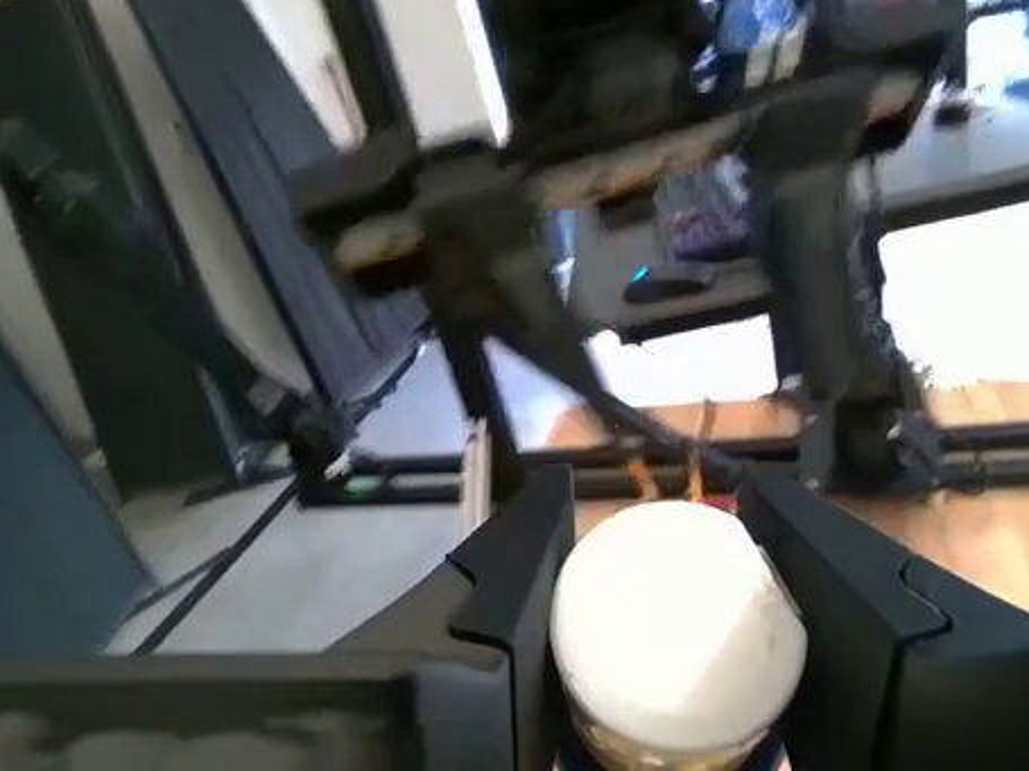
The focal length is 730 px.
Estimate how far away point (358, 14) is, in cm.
57.5
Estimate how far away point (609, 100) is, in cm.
19.5
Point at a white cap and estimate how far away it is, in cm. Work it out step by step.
Location: (677, 634)
Endpoints: (569, 690), (773, 578)
Size in pixels = sqrt((773 - 569)^2 + (690 - 578)^2) = 233 px
Actual size: about 2.5 cm
Depth = focal length * actual size / size in pixels = 730 * 2.5 / 233 = 7.8 cm
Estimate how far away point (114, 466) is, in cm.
290.9
